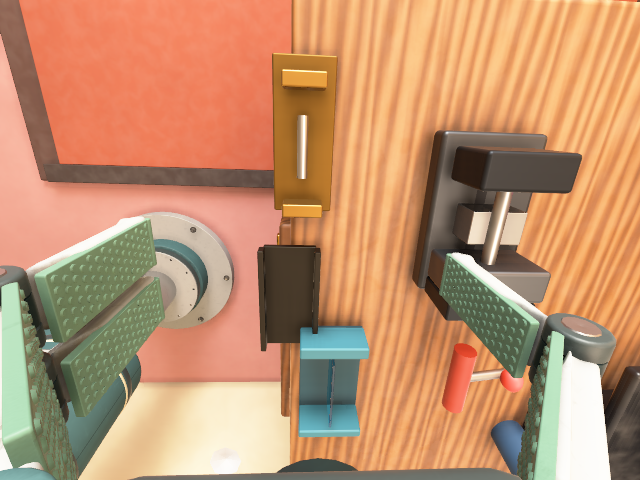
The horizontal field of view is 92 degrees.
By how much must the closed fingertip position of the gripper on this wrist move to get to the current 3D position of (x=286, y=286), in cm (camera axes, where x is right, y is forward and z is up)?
(-5.1, 37.7, -6.4)

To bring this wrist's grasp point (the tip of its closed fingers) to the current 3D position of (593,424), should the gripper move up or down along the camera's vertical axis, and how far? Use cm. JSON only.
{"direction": "down", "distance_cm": 2.9}

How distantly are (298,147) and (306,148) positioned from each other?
0.46 inches

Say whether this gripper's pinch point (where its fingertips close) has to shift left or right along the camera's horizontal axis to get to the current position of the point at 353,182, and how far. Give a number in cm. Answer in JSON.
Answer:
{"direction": "right", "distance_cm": 6.3}

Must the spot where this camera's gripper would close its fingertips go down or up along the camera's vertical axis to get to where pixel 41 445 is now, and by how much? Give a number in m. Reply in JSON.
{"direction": "down", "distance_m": 0.016}

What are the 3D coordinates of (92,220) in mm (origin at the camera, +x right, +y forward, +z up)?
(-963, 1314, 83)

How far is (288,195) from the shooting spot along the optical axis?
0.488m

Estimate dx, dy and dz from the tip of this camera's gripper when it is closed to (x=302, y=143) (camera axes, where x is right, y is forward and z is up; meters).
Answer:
(-0.016, 0.272, 0.157)

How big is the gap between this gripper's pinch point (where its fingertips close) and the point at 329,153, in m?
0.330

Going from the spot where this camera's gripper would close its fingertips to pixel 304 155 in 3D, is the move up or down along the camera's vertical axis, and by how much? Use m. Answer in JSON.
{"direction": "up", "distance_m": 0.142}

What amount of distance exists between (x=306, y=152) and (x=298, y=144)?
16 mm

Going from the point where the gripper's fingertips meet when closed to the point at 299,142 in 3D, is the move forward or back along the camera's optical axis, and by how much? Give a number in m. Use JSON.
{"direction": "forward", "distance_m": 0.272}

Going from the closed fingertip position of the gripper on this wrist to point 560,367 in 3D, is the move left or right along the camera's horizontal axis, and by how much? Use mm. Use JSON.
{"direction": "right", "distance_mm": 80}

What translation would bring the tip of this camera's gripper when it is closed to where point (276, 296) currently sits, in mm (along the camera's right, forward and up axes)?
(-69, 384, -83)

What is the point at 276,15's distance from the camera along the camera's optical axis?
105.8 cm

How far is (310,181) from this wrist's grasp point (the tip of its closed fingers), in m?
0.326

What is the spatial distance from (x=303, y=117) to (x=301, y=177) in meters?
0.083

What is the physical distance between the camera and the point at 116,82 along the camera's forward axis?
3.633 feet

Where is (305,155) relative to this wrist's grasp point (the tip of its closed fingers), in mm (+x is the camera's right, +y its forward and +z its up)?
(-12, 279, 142)

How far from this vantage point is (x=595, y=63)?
1.501 ft
